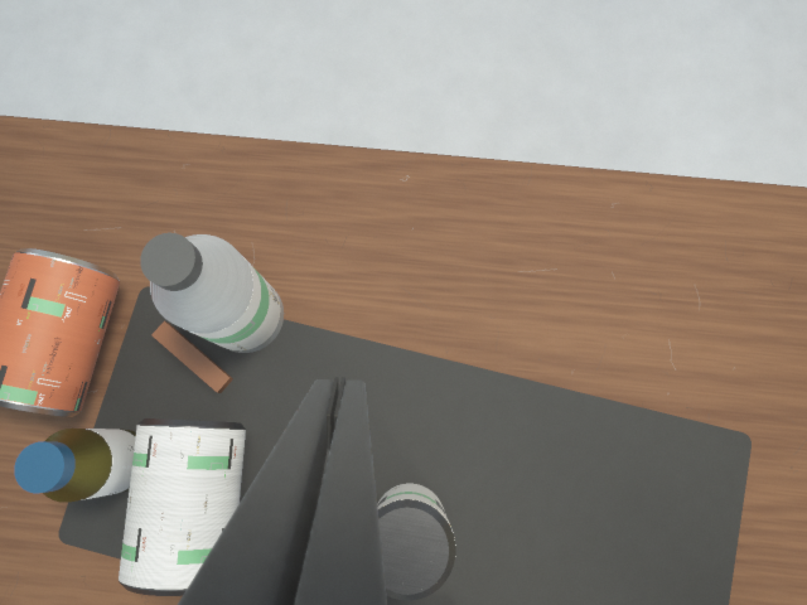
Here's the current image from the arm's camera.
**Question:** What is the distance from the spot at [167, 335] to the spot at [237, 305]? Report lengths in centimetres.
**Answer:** ~14 cm

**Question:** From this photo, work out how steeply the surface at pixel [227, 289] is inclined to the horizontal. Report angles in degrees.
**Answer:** ~63°

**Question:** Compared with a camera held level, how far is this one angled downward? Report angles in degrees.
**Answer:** ~78°

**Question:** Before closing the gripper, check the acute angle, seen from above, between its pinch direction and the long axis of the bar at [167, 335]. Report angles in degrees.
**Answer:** ~38°

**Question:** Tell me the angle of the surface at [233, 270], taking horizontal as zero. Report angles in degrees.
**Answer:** ~63°

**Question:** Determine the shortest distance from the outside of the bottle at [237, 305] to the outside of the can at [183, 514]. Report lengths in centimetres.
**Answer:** ~5 cm

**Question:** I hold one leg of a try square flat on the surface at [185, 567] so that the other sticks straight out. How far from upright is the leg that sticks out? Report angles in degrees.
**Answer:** ~26°

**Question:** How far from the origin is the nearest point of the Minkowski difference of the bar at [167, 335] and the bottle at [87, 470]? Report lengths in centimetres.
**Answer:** ~6 cm

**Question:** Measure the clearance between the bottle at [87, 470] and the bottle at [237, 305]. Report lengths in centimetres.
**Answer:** ~9 cm

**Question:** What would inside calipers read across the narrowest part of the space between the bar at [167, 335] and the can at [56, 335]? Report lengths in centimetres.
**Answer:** ~3 cm

